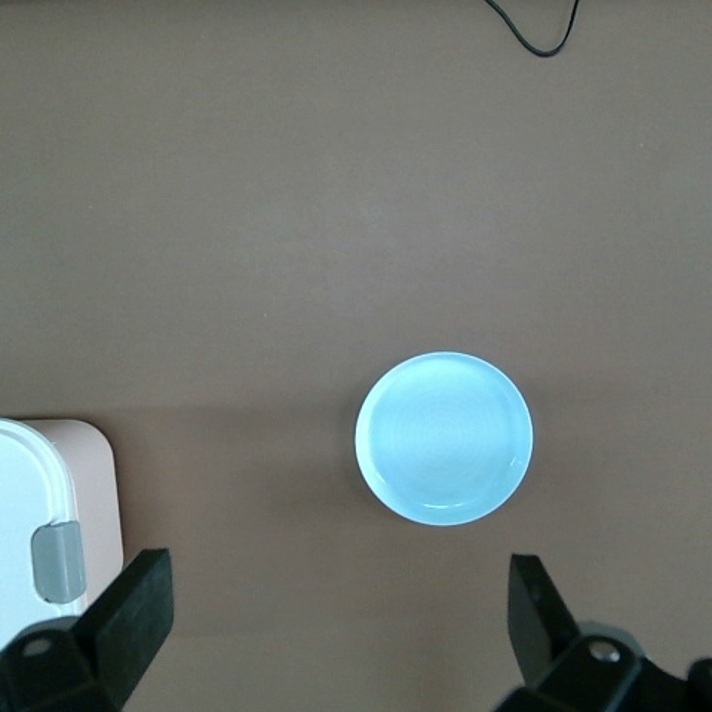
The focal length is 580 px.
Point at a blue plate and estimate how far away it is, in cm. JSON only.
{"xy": [444, 423], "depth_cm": 60.7}
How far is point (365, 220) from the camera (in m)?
0.594
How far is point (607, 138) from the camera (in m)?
0.587
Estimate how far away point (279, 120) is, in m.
0.585
